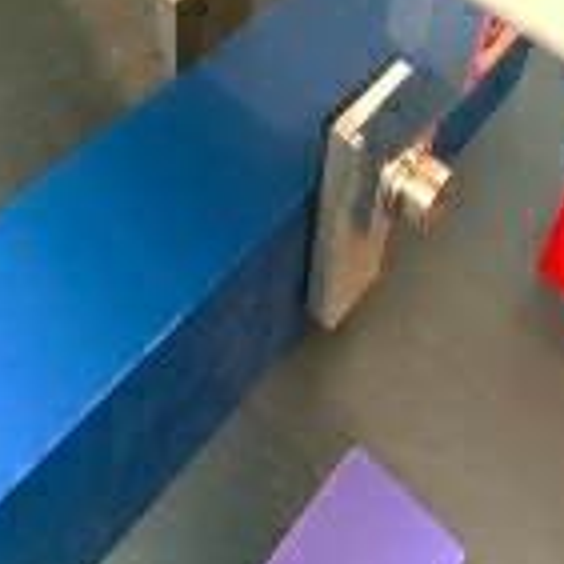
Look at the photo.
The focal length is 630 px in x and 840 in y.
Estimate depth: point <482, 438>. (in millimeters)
roughly 138 millimetres

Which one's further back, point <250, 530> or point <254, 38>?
point <254, 38>

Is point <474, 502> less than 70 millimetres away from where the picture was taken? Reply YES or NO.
NO

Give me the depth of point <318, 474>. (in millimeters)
roughly 130 millimetres

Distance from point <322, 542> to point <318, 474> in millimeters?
roughly 40 millimetres

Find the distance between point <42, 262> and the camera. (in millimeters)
roughly 118 millimetres

